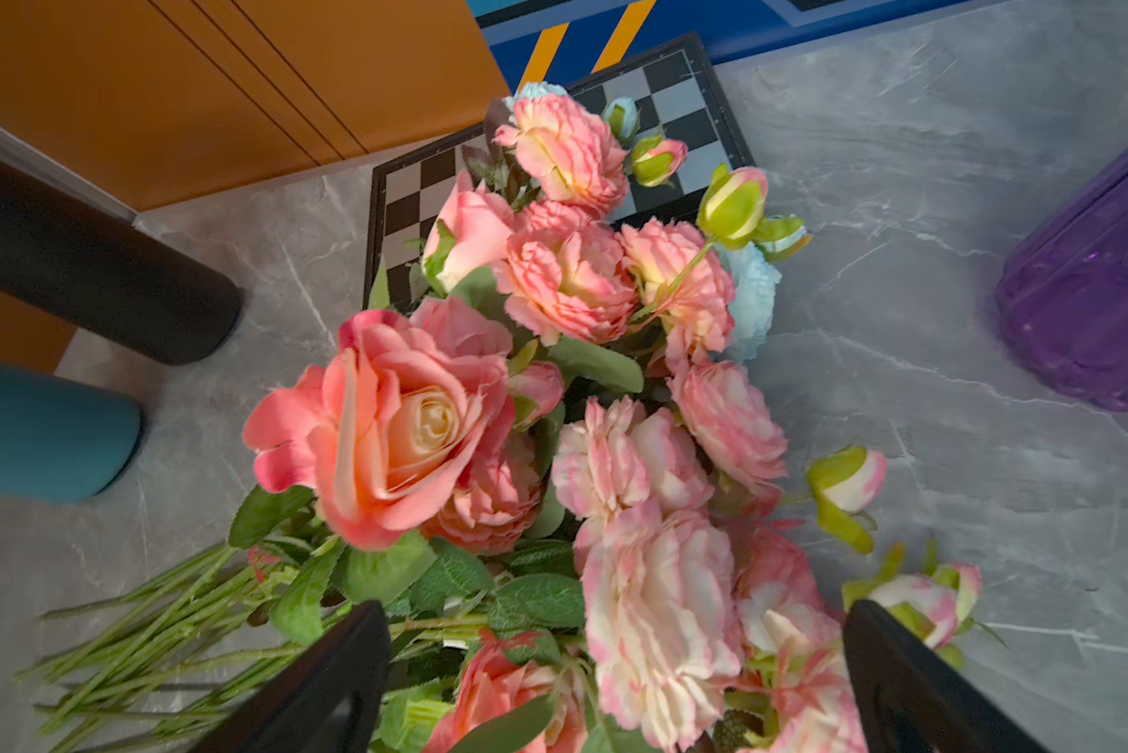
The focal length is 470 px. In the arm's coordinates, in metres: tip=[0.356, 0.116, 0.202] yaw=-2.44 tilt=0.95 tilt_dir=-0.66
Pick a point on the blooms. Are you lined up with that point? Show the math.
Blooms: pixel (396, 422)
Going straight down, the gripper lands at: (673, 617)
Error right in the picture ≈ -0.080 m
Error up in the picture ≈ 0.053 m
Picture right, in the arm's axes = (cos(yaw), sin(yaw)) = (cos(-2.44), sin(-2.44)) = (-0.764, -0.645)
Picture up, in the arm's axes = (-sin(yaw), cos(yaw)) = (0.645, -0.764)
Move = error right × picture right + error up × picture up = -0.080 × (-0.764, -0.645) + 0.053 × (0.645, -0.764) = (0.095, 0.011) m
New position = tip + move = (0.356, 0.116) + (0.095, 0.011) = (0.451, 0.127) m
Distance to move = √(0.095² + 0.011²) = 0.096 m
Lined up (within 0.02 m)? 0.096 ≥ 0.02, so no
